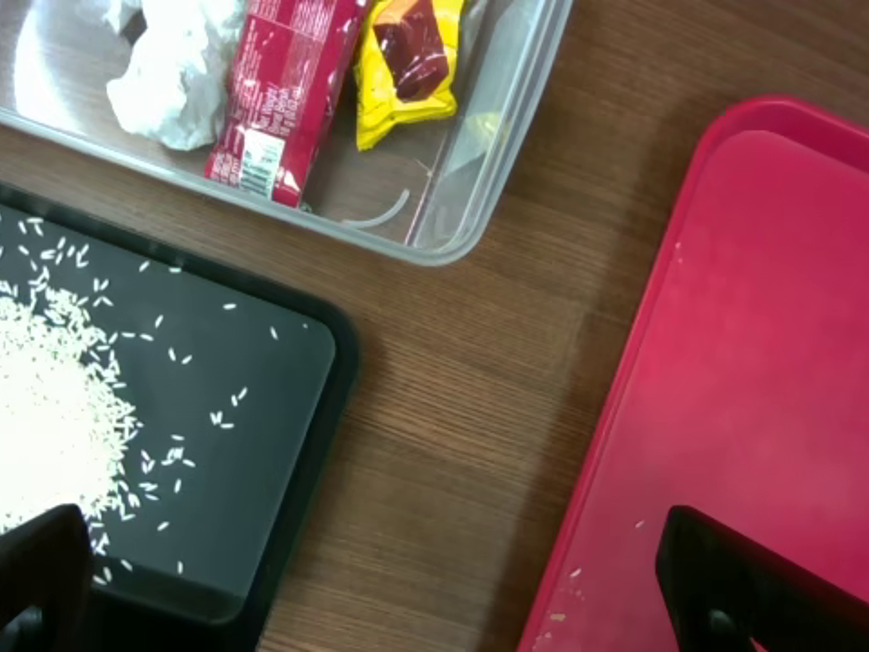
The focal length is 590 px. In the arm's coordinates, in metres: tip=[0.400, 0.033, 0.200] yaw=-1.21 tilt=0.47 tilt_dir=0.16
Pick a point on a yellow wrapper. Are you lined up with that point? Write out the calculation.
Yellow wrapper: pixel (408, 55)
Where the gripper would land: (337, 394)
Offset right in the image ≈ 0.028 m
Offset up in the image ≈ 0.155 m
Image right, in the arm's axes = (cos(yaw), sin(yaw)) = (cos(-1.21), sin(-1.21)) = (0.353, -0.936)
Image up, in the arm's axes = (-sin(yaw), cos(yaw)) = (0.936, 0.353)
Move = offset right × image right + offset up × image up = 0.028 × (0.353, -0.936) + 0.155 × (0.936, 0.353) = (0.155, 0.029) m
New position = tip + move = (0.400, 0.033) + (0.155, 0.029) = (0.555, 0.062) m
Length of the move = √(0.155² + 0.029²) = 0.158 m
Lined up (within 0.02 m)? 0.158 ≥ 0.02, so no
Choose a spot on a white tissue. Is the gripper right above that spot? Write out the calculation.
White tissue: pixel (167, 96)
Where the gripper would land: (337, 394)
Offset right in the image ≈ -0.073 m
Offset up in the image ≈ 0.127 m
Image right, in the arm's axes = (cos(yaw), sin(yaw)) = (cos(-1.21), sin(-1.21)) = (0.353, -0.936)
Image up, in the arm's axes = (-sin(yaw), cos(yaw)) = (0.936, 0.353)
Move = offset right × image right + offset up × image up = -0.073 × (0.353, -0.936) + 0.127 × (0.936, 0.353) = (0.093, 0.113) m
New position = tip + move = (0.400, 0.033) + (0.093, 0.113) = (0.493, 0.146) m
Length of the move = √(0.093² + 0.113²) = 0.146 m
Lined up (within 0.02 m)? 0.146 ≥ 0.02, so no
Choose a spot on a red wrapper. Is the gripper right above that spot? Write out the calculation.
Red wrapper: pixel (299, 33)
Where the gripper would land: (337, 394)
Offset right in the image ≈ -0.019 m
Offset up in the image ≈ 0.158 m
Image right, in the arm's axes = (cos(yaw), sin(yaw)) = (cos(-1.21), sin(-1.21)) = (0.353, -0.936)
Image up, in the arm's axes = (-sin(yaw), cos(yaw)) = (0.936, 0.353)
Move = offset right × image right + offset up × image up = -0.019 × (0.353, -0.936) + 0.158 × (0.936, 0.353) = (0.141, 0.074) m
New position = tip + move = (0.400, 0.033) + (0.141, 0.074) = (0.541, 0.107) m
Length of the move = √(0.141² + 0.074²) = 0.159 m
Lined up (within 0.02 m)? 0.159 ≥ 0.02, so no
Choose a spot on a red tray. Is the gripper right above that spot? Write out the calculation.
Red tray: pixel (779, 424)
Where the gripper would land: (337, 394)
Offset right in the image ≈ 0.249 m
Offset up in the image ≈ -0.018 m
Image right, in the arm's axes = (cos(yaw), sin(yaw)) = (cos(-1.21), sin(-1.21)) = (0.353, -0.936)
Image up, in the arm's axes = (-sin(yaw), cos(yaw)) = (0.936, 0.353)
Move = offset right × image right + offset up × image up = 0.249 × (0.353, -0.936) + (-0.018) × (0.936, 0.353) = (0.071, -0.239) m
New position = tip + move = (0.400, 0.033) + (0.071, -0.239) = (0.471, -0.206) m
Length of the move = √(0.071² + (-0.239)²) = 0.249 m
Lined up (within 0.02 m)? 0.249 ≥ 0.02, so no
